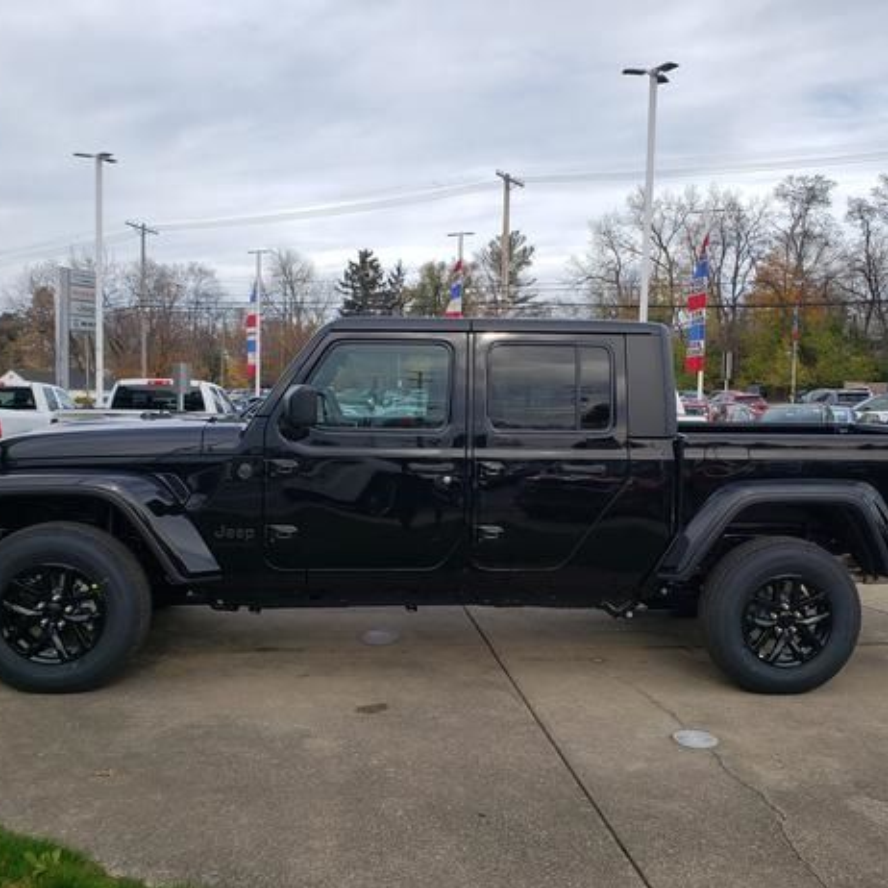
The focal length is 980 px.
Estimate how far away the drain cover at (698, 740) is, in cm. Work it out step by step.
Endpoints: (672, 738), (718, 740)
Actual span ≈ 21.3 cm
Apparent span = √((718 - 672)² + (740 - 738)²) = 46 px
Distance = focal length × actual span / apparent span = 980 × 21.3 / 46 = 453.8 cm
